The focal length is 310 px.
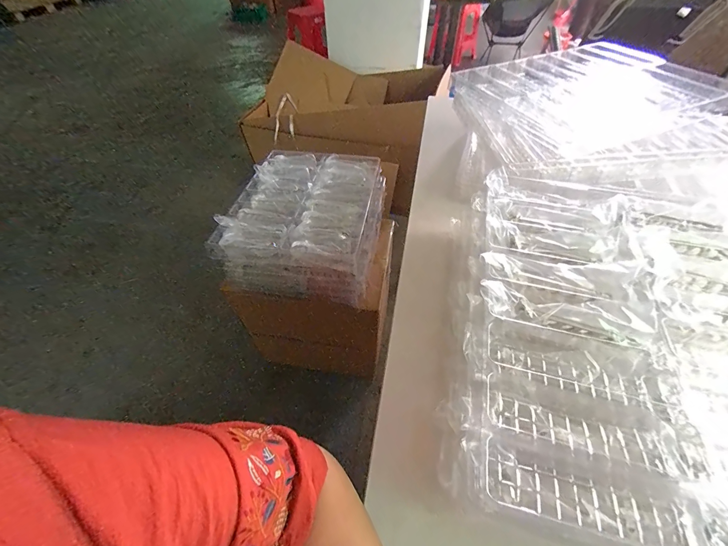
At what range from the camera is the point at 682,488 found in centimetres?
24.6

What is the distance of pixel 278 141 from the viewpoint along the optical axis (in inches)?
58.59

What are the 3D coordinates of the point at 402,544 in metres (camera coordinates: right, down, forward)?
(0.037, 0.263, 0.301)

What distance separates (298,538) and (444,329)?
29.8 centimetres

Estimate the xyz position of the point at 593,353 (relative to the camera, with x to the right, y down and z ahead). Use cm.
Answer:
(23.7, 8.3, 32.1)

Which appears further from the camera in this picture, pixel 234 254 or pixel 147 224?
pixel 234 254

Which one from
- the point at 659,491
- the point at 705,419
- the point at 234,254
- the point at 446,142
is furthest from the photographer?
the point at 446,142

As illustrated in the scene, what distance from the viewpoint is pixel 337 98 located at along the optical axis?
1677 millimetres

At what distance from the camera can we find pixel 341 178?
2.763 feet

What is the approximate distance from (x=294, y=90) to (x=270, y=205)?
1.13 m

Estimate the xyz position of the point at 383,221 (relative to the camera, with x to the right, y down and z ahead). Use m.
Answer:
(0.061, -0.159, 0.962)

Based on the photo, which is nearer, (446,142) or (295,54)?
(446,142)

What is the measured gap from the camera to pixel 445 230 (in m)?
0.58

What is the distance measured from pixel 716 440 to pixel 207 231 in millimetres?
805

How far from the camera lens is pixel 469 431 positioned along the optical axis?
0.27 meters

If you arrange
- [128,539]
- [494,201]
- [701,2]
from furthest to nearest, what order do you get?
[701,2], [494,201], [128,539]

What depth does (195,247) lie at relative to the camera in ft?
2.18

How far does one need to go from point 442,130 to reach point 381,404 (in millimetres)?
688

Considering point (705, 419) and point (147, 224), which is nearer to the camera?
point (705, 419)

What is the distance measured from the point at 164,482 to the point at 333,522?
15.7 centimetres

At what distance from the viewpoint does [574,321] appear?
1.052 feet

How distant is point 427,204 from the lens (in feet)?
2.04

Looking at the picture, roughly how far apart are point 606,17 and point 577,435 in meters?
2.12
